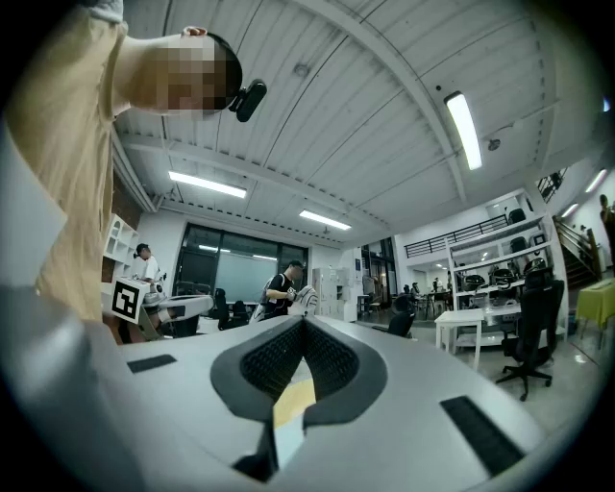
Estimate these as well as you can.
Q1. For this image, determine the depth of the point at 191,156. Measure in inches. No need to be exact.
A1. 58 in.

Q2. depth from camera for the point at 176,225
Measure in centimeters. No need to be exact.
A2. 268 cm.

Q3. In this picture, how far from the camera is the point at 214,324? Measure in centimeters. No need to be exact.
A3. 248 cm.

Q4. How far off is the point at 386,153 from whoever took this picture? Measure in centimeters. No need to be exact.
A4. 163 cm.

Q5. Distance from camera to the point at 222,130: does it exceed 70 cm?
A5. Yes.

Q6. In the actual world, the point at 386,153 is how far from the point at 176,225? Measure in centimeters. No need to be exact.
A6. 431 cm.

